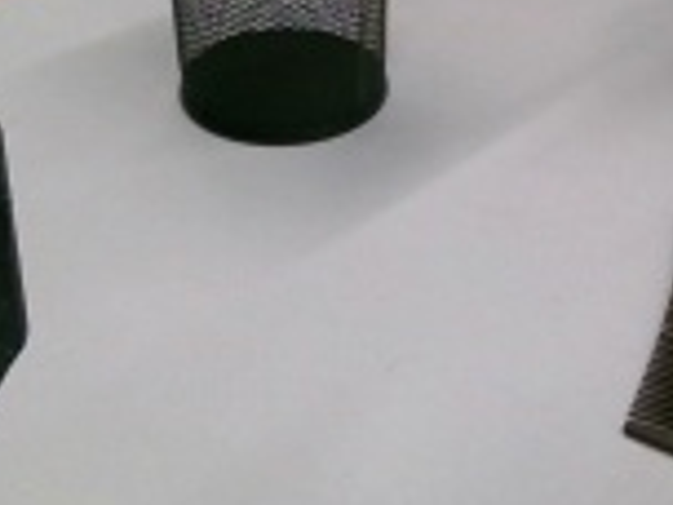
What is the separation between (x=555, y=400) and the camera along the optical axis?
26.1cm

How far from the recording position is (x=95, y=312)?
0.960 feet

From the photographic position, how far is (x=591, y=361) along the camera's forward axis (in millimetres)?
272

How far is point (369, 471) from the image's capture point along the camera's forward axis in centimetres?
24.6

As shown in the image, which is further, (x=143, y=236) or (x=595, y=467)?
(x=143, y=236)

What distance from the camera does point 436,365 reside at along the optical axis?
273 mm

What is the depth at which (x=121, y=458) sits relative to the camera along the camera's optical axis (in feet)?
0.828

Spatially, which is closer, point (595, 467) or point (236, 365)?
point (595, 467)

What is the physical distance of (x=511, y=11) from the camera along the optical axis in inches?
17.46

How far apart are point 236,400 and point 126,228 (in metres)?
0.086

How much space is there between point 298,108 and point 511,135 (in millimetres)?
82

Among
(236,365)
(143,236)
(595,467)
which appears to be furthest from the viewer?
(143,236)

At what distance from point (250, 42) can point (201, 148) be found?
0.047 m

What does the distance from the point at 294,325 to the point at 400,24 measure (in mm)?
198

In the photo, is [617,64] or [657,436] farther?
[617,64]

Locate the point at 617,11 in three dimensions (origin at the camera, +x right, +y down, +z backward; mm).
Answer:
(135, -115, -443)

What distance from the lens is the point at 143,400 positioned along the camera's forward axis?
26.6 centimetres

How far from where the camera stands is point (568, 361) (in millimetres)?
272

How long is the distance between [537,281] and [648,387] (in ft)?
0.171

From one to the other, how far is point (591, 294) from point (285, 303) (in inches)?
3.67

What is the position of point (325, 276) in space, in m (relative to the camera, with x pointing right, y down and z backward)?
(-0.003, 0.007, -0.303)

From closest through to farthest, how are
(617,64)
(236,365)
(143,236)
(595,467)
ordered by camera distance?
(595,467) < (236,365) < (143,236) < (617,64)

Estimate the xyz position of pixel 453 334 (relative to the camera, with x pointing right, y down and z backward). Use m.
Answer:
(0.035, 0.023, -0.282)
